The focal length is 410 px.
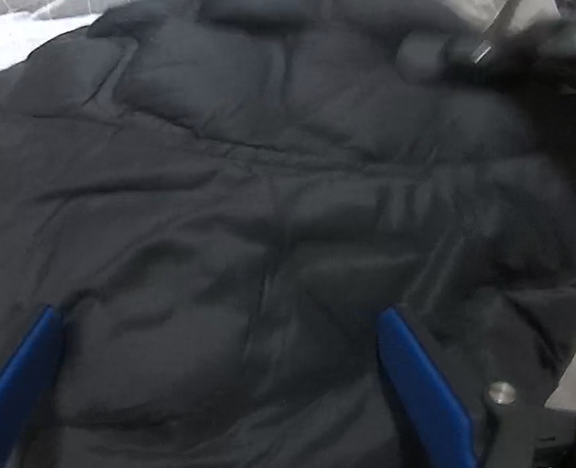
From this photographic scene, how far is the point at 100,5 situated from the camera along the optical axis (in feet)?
1.86

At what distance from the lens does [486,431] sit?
0.240ft

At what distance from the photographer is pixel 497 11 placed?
0.73 m

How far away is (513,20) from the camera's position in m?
0.76
